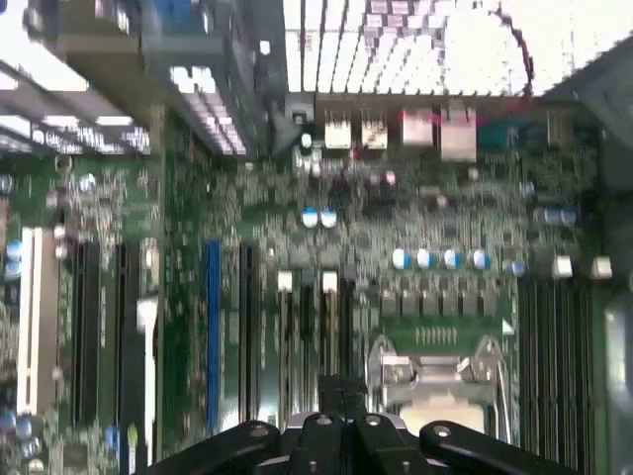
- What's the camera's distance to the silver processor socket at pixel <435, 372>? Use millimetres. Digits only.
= 197
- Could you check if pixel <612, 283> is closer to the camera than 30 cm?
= yes
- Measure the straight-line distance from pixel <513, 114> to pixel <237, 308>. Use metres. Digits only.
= 0.166
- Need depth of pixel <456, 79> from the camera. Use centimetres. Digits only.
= 15.6
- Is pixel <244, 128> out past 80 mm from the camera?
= yes
